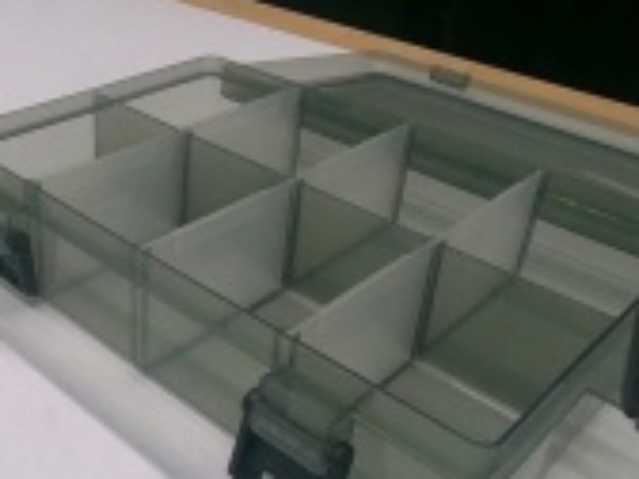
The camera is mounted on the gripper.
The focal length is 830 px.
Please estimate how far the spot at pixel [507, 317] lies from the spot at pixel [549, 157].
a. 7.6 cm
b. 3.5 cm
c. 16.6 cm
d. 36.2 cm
c.
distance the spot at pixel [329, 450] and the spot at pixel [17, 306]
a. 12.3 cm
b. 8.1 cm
a.
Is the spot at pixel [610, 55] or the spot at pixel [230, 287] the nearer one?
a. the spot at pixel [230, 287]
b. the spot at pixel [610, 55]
a.
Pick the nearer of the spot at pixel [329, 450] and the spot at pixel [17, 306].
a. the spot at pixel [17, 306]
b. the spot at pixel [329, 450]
b.
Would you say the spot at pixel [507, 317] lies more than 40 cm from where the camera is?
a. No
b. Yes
a.
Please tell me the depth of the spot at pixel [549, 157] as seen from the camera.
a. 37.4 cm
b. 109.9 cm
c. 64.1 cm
a.
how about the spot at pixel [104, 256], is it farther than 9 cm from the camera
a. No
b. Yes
b.
